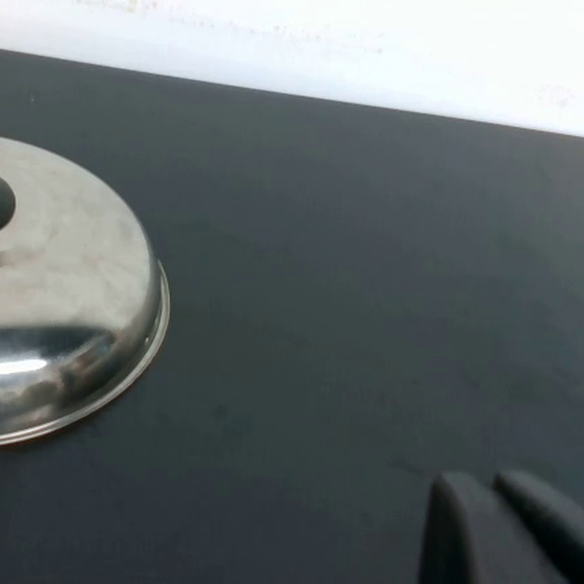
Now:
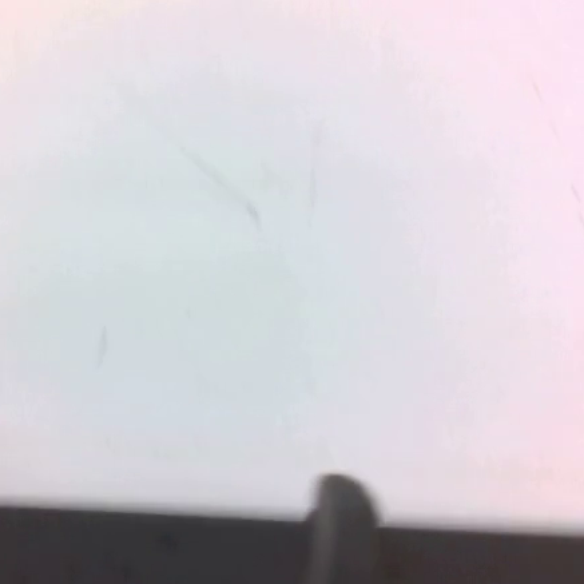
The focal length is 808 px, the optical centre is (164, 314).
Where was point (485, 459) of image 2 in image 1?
[292, 33]
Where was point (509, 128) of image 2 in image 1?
out of view
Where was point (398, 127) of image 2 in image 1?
out of view
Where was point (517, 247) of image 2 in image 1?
out of view
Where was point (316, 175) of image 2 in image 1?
out of view
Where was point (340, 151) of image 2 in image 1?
out of view
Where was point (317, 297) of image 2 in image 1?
out of view
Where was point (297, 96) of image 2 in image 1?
out of view
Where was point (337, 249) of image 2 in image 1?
out of view
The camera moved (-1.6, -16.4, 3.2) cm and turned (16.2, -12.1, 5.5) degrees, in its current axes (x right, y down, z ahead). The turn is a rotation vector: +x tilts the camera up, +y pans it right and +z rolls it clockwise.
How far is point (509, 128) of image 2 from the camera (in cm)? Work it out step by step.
In image 1: out of view, so can't triangulate
Depth by eye ≈ 54.9 cm
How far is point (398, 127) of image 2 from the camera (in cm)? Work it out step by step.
In image 1: out of view, so can't triangulate
Depth by eye ≈ 55.3 cm
